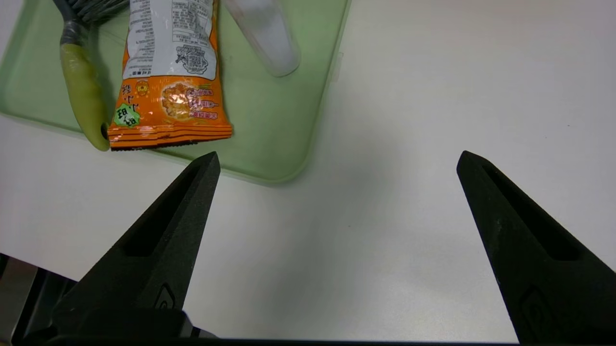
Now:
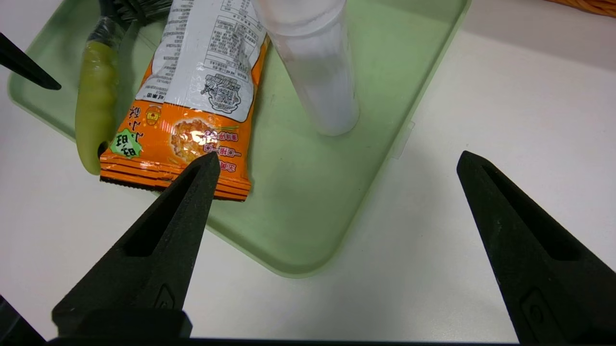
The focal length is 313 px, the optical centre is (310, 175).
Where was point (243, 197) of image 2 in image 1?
[228, 136]
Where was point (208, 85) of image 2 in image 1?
[180, 55]
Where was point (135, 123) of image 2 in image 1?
[129, 97]
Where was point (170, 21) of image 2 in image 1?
[133, 11]
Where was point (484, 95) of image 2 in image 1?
[388, 21]
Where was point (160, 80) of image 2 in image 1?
[140, 60]
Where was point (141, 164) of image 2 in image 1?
[142, 130]
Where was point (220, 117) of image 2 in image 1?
[196, 78]
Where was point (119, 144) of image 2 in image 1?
[121, 116]
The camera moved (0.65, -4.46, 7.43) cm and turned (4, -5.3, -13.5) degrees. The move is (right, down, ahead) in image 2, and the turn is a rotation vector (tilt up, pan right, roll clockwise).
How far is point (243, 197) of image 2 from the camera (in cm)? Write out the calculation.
Same point in image 1: (228, 136)
Lens distortion: small
Without the rotation = (228, 136) rotated by (-4, 5.3, 13.5) degrees = (267, 144)
Parallax in y = 144 - 197 = -53 px
Pixels from centre = 144 - 175 = -31 px
Depth = (focal length * move down - pixels from centre * move ahead) / parallax = (313 * (-4.46) - (-31) * 7.43) / (-53) = (-1395.98 - (-230.33)) / (-53) = -1165.65 / (-53) = 22.0 cm
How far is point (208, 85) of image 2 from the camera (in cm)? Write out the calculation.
Same point in image 1: (180, 55)
Lens distortion: small
Without the rotation = (180, 55) rotated by (-4, 5.3, 13.5) degrees = (242, 60)
Parallax in x = 242 - 208 = 34 px
Pixels from centre = 242 - 310 = -68 px
Depth = (focal length * move right - pixels from centre * move ahead) / parallax = (313 * 0.65 - (-68) * 7.43) / 34 = (203.45 - (-505.24)) / 34 = 708.69 / 34 = 20.8 cm
